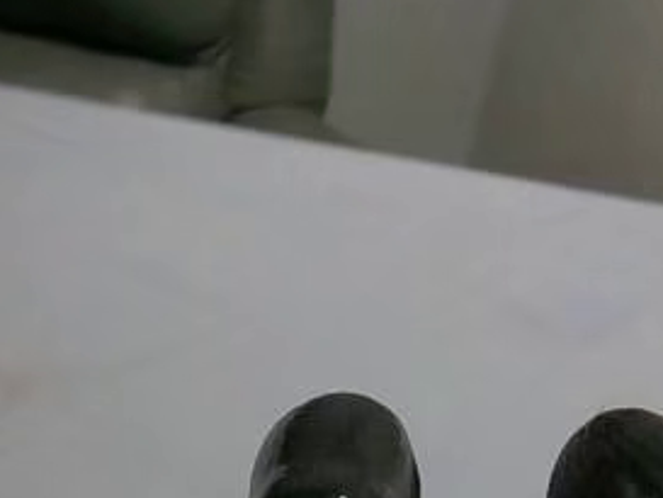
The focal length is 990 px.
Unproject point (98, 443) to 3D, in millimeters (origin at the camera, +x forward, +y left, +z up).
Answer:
(306, 72, -60)

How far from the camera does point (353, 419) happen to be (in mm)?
90

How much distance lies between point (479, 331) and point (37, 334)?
0.656 feet

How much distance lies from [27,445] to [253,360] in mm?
106

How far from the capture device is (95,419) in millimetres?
319

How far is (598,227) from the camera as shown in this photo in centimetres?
74.7

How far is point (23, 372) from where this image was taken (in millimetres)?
335

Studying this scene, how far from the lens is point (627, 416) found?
8.4 cm

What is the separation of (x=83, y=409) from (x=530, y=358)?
21.0 centimetres

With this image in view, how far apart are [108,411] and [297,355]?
93 mm

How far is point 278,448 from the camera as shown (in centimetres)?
8.7

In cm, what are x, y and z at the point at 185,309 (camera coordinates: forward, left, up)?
(41.1, 5.9, -2.5)

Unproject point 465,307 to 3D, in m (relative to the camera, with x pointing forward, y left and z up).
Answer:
(0.484, -0.067, -0.029)

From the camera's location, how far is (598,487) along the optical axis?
82mm

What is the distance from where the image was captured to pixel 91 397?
331mm

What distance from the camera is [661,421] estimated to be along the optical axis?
8.3 centimetres
